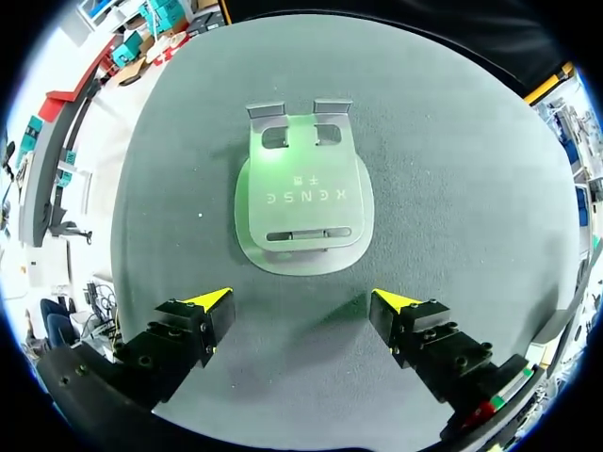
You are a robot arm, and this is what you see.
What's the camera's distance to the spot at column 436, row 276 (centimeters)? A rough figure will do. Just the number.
11
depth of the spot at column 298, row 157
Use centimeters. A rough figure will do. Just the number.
10
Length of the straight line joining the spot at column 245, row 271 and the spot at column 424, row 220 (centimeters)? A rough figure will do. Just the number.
12
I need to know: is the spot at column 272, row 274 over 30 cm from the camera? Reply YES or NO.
NO
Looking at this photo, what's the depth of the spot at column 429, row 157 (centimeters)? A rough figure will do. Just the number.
12
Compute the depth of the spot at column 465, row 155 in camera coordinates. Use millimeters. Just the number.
123
